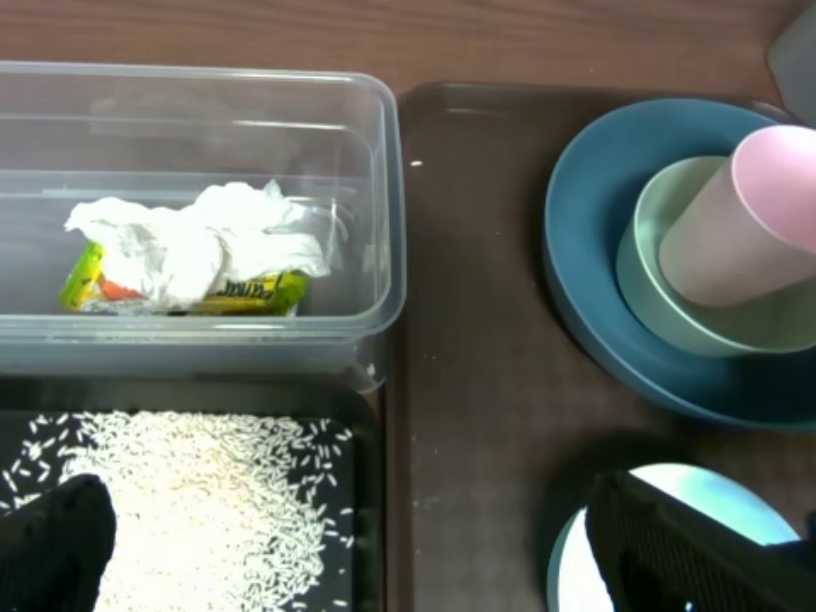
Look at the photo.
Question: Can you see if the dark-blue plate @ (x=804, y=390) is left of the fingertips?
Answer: no

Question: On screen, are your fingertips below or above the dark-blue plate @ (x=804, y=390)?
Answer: The fingertips appear below the dark-blue plate @ (x=804, y=390) in the frame.

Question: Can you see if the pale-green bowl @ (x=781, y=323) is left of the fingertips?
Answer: no

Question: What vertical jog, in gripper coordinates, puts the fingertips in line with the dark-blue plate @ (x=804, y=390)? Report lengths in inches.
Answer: The gripper's vertical error to the dark-blue plate @ (x=804, y=390), expressed in its own frame, is 3.7 in down.

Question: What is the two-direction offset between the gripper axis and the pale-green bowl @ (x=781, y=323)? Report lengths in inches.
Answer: The in-plane displacement from the gripper axis to the pale-green bowl @ (x=781, y=323) amounts to 9.4 in right and 2.7 in down.

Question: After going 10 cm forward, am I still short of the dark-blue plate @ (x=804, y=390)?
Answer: yes

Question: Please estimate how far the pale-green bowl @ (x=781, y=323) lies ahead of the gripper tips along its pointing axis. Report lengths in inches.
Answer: The remaining forward travel before the fingers are even with the pale-green bowl @ (x=781, y=323) is 7.7 in.

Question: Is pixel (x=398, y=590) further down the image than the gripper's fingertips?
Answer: Yes.

